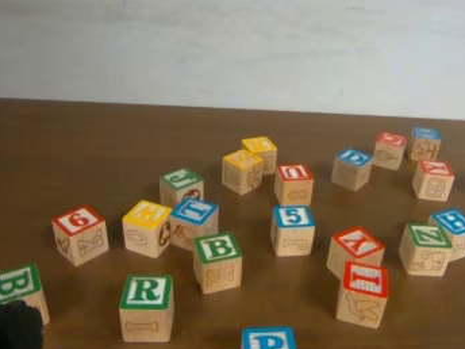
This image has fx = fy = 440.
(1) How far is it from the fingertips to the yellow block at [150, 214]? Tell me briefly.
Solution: 274 mm, roughly.
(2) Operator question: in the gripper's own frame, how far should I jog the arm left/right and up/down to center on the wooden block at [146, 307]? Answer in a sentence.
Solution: It's 68 mm to the left and 127 mm down in the gripper's frame.
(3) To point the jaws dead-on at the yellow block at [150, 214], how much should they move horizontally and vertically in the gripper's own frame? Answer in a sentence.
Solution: In gripper coordinates, pointing the fingers straight at the yellow block at [150, 214] calls for a shift of 86 mm to the left and 119 mm down.
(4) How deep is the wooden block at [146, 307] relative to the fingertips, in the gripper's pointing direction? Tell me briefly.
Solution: 136 mm.
